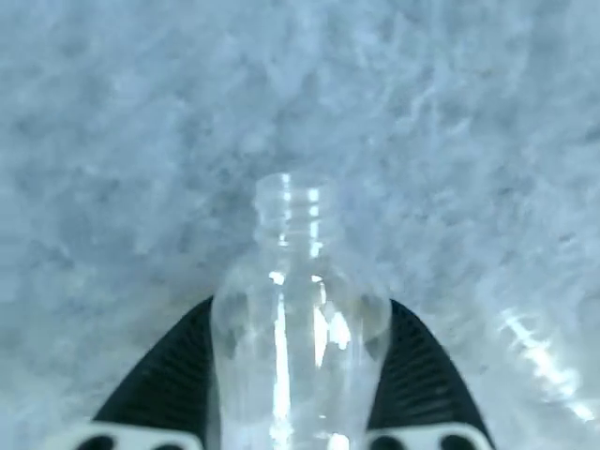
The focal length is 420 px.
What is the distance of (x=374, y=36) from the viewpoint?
0.093 meters

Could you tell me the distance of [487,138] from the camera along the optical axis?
4.02 inches

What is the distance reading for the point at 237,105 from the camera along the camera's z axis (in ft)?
0.312

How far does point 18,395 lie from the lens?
0.116 metres

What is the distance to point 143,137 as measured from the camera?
9.6 cm

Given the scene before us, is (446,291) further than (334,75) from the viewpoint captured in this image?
Yes

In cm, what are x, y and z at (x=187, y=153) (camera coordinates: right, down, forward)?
(-2.8, -1.7, 9.8)

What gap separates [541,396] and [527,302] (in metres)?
0.035

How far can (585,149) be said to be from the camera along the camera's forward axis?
105 mm

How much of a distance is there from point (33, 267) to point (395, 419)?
9.1cm

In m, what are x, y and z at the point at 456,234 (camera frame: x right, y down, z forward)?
(0.038, 0.002, 0.110)

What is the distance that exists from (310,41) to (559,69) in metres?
0.058

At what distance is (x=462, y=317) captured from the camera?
11.8 cm

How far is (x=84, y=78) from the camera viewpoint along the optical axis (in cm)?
9.1

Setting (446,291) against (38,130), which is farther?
(446,291)

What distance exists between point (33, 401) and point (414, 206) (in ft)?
0.384

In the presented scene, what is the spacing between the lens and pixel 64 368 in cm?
11.4

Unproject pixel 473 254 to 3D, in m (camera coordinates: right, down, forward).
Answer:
(0.043, 0.008, 0.112)

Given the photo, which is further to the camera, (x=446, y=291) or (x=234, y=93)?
(x=446, y=291)
